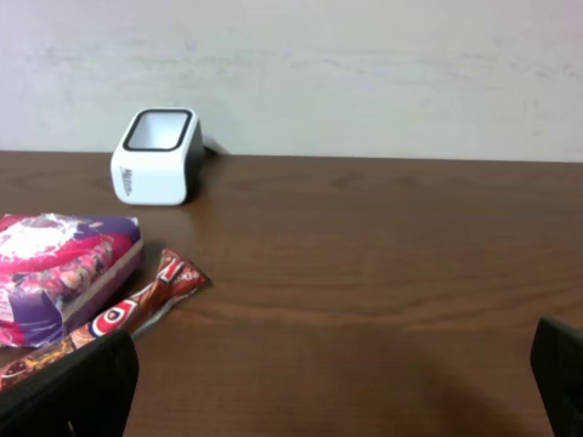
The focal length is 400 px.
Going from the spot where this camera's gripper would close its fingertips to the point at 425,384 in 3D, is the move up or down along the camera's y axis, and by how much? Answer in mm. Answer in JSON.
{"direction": "down", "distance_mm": 81}

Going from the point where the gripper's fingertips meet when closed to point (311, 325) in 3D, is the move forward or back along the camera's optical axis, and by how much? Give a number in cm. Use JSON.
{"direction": "forward", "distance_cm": 22.3}

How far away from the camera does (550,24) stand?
18.80 inches

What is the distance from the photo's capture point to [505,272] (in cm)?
36.0

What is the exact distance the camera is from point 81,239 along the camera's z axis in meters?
0.323

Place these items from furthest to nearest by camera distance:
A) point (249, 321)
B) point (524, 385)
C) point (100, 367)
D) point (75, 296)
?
point (249, 321)
point (75, 296)
point (524, 385)
point (100, 367)

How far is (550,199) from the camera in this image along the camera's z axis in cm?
47.5

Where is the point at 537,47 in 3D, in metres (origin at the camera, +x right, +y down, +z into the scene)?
(0.328, -0.228, 0.494)

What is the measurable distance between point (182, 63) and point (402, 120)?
321mm

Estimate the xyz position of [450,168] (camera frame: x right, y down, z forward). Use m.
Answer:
(0.233, -0.074, 0.560)

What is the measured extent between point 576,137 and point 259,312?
0.537 metres

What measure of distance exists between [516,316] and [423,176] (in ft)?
0.874

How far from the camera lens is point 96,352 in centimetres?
8.5

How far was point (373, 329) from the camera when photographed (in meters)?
0.311

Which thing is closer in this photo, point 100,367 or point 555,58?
point 100,367

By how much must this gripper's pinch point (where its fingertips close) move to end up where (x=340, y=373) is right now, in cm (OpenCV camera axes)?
(2.7, 7.6, 18.4)

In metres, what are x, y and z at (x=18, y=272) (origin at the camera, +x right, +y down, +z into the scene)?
(-0.190, 0.038, 0.292)

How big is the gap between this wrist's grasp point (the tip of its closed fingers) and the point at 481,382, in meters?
0.225

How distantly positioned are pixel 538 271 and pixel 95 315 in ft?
1.288

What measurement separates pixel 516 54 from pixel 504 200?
0.666 feet

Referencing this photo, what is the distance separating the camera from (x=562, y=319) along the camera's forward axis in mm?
306

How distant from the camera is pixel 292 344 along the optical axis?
0.995 feet

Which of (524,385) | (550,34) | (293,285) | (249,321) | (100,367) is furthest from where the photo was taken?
(550,34)

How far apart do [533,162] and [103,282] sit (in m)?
0.593

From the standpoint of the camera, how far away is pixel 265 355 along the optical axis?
0.296m

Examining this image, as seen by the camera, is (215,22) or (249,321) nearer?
(249,321)

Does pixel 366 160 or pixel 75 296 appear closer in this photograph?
pixel 75 296
